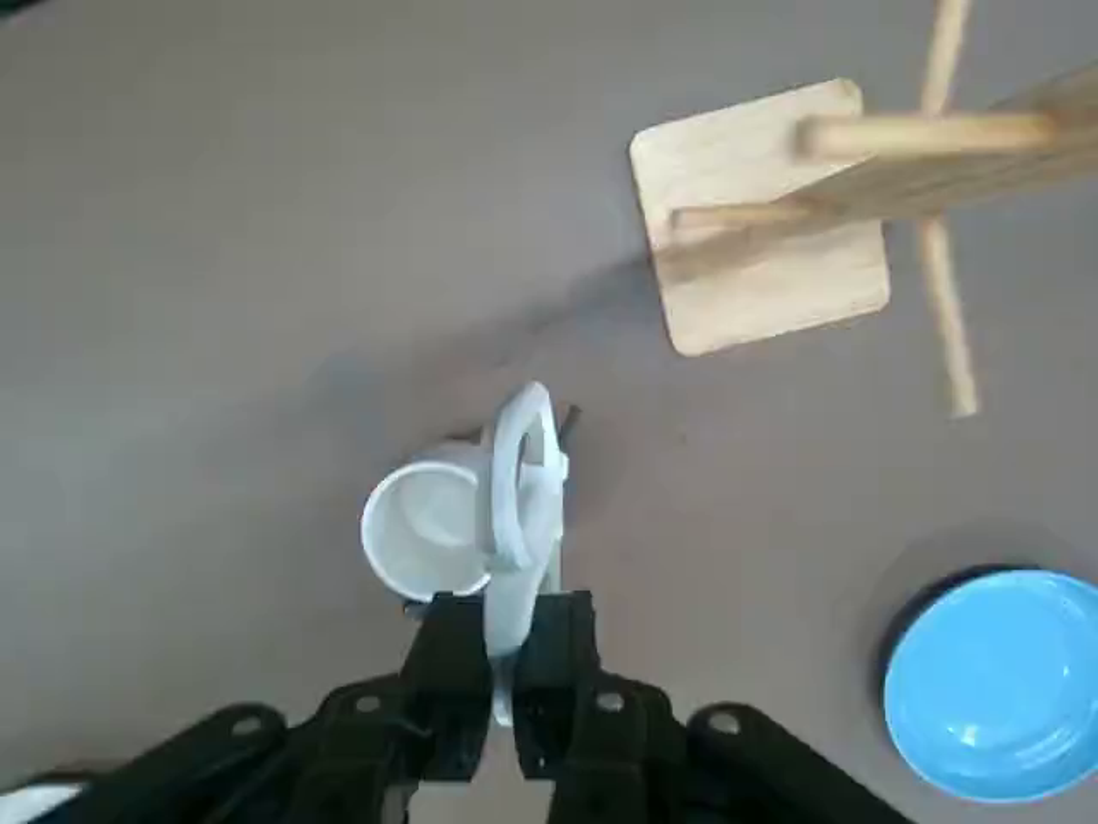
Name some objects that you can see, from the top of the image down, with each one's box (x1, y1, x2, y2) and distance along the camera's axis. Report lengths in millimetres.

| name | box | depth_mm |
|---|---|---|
| wooden mug rack | [631, 0, 1098, 417] | 471 |
| blue bowl | [884, 570, 1098, 803] | 534 |

